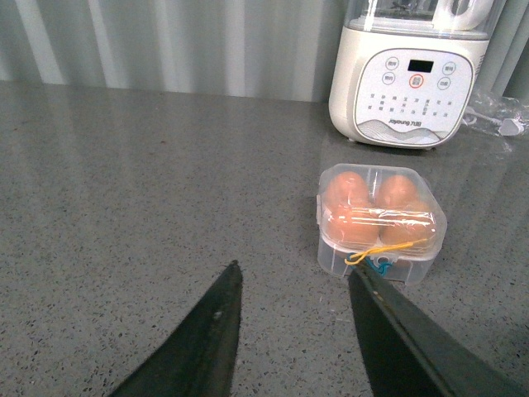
The side-to-side move that centers the gripper on the box at x=378, y=214 is 8.6 cm right.
To bring the tool in line with the egg at x=397, y=192, nudge it right.
Getting the fingertips onto the white kitchen machine at x=410, y=54 requires moving 18.9 cm right, 2.3 cm up and 40.4 cm forward.
Projected onto the approach axis, the distance from the fingertips to the box at x=378, y=214 comes to 15.3 cm.
